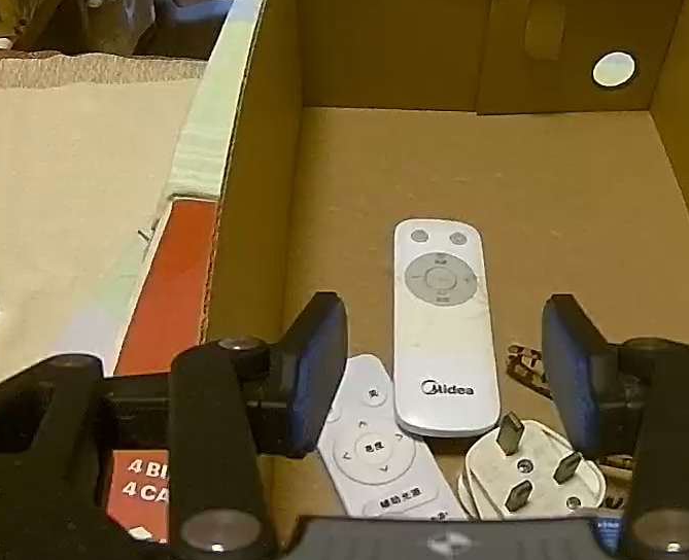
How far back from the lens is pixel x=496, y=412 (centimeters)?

29.1 cm

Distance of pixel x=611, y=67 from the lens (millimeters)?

400 mm

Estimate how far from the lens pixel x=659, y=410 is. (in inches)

3.3 in

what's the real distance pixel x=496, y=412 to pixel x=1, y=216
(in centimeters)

62.9 cm

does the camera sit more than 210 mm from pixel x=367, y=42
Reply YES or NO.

YES

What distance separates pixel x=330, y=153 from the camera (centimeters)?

40.7 cm

